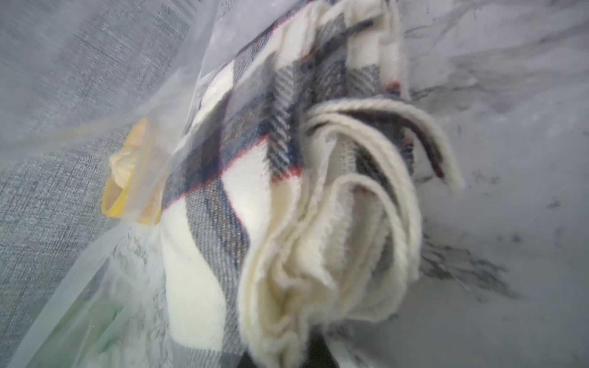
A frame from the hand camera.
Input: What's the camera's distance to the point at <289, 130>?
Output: approx. 7.5 centimetres
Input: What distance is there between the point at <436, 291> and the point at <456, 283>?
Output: approx. 1.0 centimetres
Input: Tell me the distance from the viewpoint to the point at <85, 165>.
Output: approx. 43.4 centimetres
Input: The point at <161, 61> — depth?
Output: approx. 48.6 centimetres
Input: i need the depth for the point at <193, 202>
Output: approx. 10.8 centimetres
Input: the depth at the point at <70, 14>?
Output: approx. 38.9 centimetres
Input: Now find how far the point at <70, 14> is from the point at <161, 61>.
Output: approx. 15.3 centimetres
